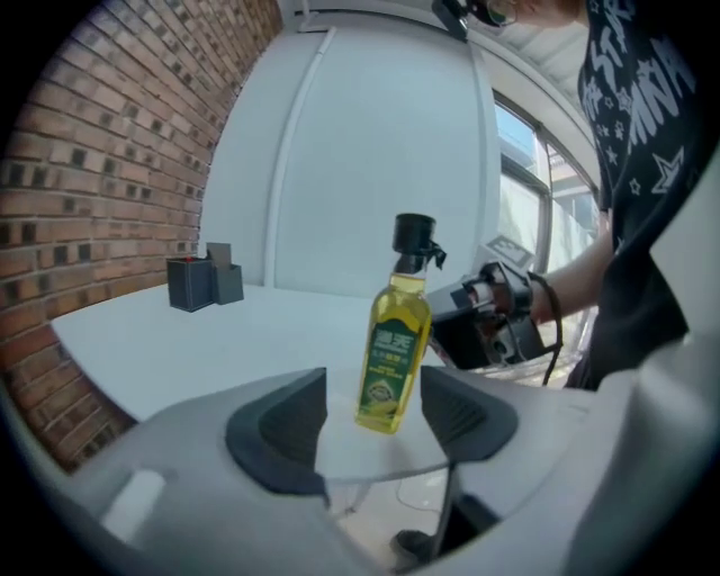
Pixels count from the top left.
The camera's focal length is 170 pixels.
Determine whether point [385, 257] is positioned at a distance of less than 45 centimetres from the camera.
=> no
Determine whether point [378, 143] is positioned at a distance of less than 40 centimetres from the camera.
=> no
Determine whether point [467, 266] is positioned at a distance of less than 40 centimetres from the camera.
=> no
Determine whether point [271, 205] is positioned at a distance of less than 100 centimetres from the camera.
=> yes
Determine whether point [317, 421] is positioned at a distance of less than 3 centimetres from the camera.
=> no
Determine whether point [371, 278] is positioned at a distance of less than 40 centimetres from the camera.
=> no
